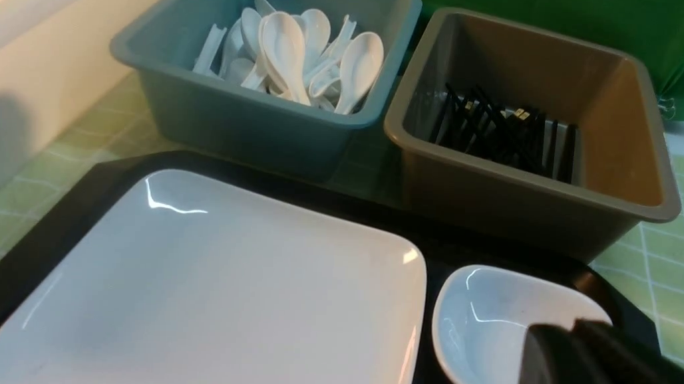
Prompt: What's the straight distance from pixel column 77, row 84 over to pixel column 669, row 329? Report lengths in centimetres.
Response: 53.0 cm

Prompt: Which has the lower depth value, pixel column 337, row 214 or pixel column 644, row 49?
Response: pixel column 337, row 214

Prompt: Could you check which is nearer to the camera, pixel column 188, row 325 or pixel column 77, row 84?
Response: pixel column 188, row 325

Prompt: Looking at this photo, would you say pixel column 353, row 325 is nearer to the camera than pixel column 186, row 121? Yes or no?
Response: yes

Prompt: What's the length of the vector from pixel column 186, row 121 to pixel column 188, row 325? Report lengths in centimetres.
Response: 20.0 cm

Prompt: Compute the depth of pixel column 669, row 329 in camera coordinates. Report lengths in centimetres.
Response: 47.5 cm

Prompt: Length of the straight line joining pixel column 353, row 325 and pixel column 644, row 49? Report lengths in centimetres.
Response: 46.5 cm

